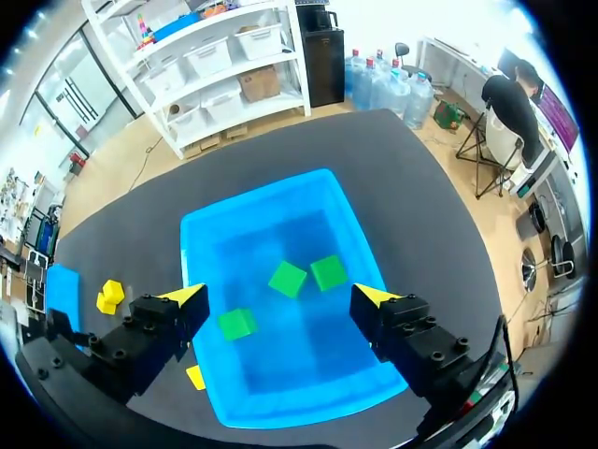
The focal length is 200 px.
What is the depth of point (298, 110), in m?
1.470
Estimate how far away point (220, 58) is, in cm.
86.3
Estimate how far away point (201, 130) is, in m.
1.295
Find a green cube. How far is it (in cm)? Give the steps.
Location: (287, 281)
Edge pixels: (275, 272), (301, 286)
Size in pixels = √((301 - 275)² + (286 - 272)²) = 30 px
Real size ≈ 3.0 cm
Distance from the camera = focal length × real size / size in pixels = 200 × 3.0 / 30 = 20.0 cm
